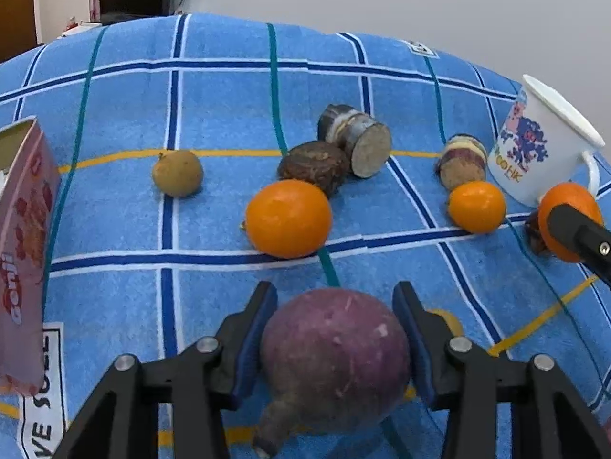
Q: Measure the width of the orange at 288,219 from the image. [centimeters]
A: 4.0 cm.
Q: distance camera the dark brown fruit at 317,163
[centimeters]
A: 15.5 cm.
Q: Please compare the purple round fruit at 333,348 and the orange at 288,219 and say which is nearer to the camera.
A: The purple round fruit.
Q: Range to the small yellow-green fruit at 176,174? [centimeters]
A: 13.5 cm.
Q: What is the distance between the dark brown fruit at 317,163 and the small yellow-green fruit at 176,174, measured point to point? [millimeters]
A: 76 mm.
